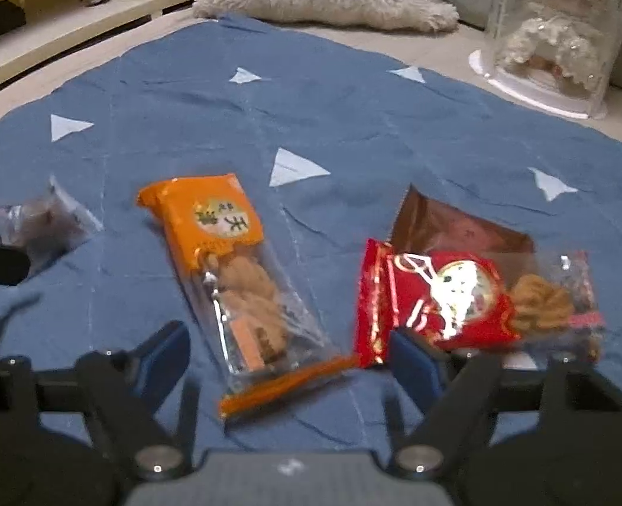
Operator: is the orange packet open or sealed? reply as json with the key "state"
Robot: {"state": "sealed"}
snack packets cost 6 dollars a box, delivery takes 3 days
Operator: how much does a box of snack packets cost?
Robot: 6 dollars
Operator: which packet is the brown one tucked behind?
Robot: the brown packet is right behind the red one.
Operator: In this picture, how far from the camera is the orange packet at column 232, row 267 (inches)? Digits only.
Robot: 7.3
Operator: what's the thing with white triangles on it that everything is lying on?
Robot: it's a blue cloth or mat.
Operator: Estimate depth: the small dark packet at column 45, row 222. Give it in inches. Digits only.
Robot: 7.7
